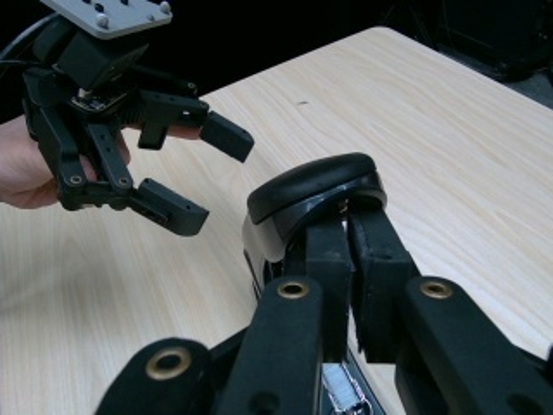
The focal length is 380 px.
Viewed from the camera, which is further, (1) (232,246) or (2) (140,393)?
(1) (232,246)

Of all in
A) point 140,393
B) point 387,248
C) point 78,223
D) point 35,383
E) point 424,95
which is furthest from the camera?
point 424,95

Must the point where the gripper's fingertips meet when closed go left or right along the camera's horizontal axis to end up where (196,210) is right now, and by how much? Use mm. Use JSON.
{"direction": "left", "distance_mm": 67}

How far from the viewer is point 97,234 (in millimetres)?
400

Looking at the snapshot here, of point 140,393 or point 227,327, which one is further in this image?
point 227,327

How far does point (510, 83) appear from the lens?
1403 millimetres

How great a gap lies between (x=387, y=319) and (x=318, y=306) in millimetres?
20

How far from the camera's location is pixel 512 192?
34.3 centimetres

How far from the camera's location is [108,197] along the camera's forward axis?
228 millimetres

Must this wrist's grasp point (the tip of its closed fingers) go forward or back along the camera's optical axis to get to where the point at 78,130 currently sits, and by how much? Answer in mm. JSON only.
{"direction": "forward", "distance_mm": 125}

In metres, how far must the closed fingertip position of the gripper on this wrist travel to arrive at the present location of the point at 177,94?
0.217

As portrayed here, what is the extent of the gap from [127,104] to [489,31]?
158.0cm

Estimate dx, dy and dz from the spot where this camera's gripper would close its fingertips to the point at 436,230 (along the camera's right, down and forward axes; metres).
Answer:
(0.127, 0.015, 0.220)

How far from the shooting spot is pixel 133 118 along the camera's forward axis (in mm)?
264

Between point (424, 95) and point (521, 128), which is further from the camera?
point (424, 95)

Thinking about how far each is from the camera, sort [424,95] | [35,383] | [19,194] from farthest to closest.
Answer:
[424,95]
[35,383]
[19,194]

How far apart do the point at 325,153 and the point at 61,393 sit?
1.062ft

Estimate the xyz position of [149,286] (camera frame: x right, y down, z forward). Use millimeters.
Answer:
(-113, 71, 347)

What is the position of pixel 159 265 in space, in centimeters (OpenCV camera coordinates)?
(-10.8, 5.4, 36.1)

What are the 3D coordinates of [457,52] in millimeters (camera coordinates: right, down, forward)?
(761, -652, 1514)

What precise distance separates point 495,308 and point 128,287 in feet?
1.019

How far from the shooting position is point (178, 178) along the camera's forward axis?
0.436 meters

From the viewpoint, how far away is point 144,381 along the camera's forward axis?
5.6 cm

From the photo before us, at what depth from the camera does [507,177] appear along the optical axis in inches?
14.04

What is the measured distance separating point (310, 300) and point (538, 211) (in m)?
0.348

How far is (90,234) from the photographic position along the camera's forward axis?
402mm

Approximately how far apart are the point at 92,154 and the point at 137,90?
0.056m
